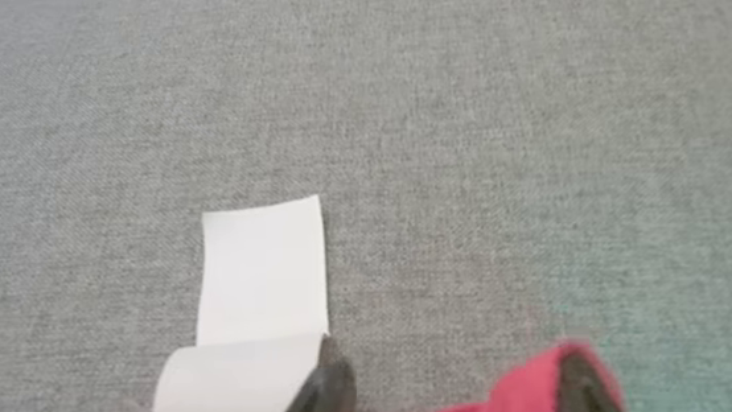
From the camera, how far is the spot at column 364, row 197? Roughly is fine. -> 14cm
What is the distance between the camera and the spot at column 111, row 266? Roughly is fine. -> 14cm
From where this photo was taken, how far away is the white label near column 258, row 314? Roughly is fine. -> 13cm
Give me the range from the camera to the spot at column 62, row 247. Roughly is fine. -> 15cm
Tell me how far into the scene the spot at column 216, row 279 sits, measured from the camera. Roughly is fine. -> 13cm
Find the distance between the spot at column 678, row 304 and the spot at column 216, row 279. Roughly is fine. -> 9cm
